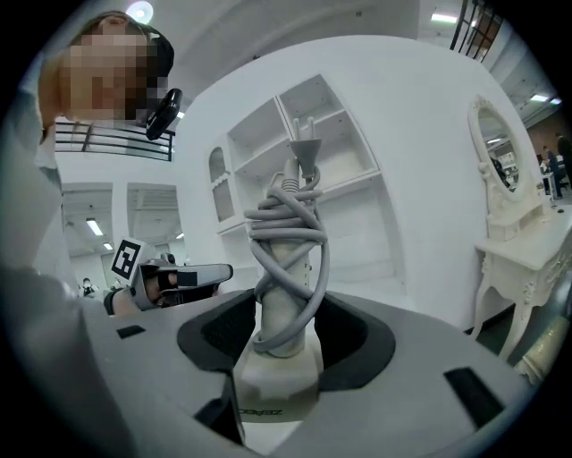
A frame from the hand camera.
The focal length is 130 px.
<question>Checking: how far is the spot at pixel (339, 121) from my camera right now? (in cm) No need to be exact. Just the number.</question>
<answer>52</answer>
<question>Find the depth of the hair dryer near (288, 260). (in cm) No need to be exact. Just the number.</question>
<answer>10</answer>
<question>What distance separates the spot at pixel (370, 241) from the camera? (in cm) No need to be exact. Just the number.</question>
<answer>67</answer>
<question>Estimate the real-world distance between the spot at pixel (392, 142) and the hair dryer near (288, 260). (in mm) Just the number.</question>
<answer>607</answer>
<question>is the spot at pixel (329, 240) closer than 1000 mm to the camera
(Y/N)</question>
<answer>Y.</answer>
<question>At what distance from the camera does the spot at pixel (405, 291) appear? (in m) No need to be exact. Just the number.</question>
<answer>0.43</answer>
